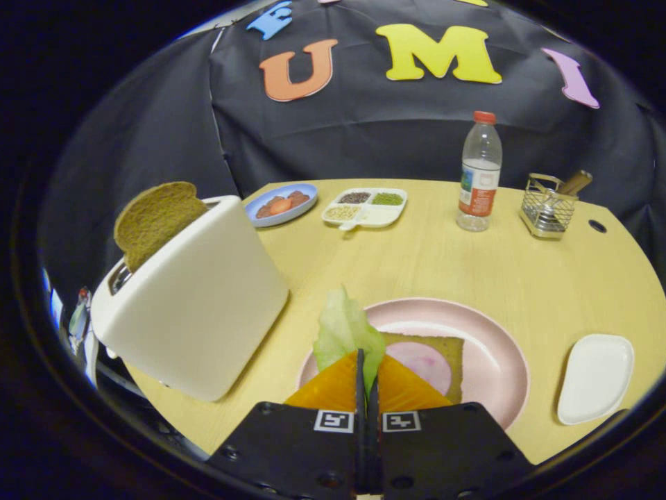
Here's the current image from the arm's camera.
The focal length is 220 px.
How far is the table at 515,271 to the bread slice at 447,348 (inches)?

7.2 in

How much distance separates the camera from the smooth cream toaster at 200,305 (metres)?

0.170 m

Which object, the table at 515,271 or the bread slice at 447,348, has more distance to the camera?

the table

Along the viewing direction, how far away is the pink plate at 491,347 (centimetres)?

15.4 cm

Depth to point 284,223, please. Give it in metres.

0.501 m

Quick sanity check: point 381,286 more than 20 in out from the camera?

no

